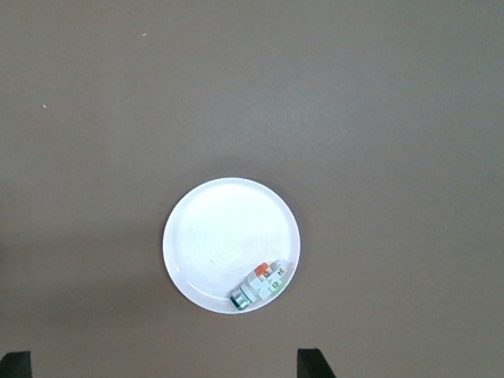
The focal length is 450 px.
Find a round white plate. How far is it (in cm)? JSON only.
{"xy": [232, 225], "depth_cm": 61.6}
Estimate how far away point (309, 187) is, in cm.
61.4
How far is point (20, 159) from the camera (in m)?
0.619
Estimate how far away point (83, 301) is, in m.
0.630
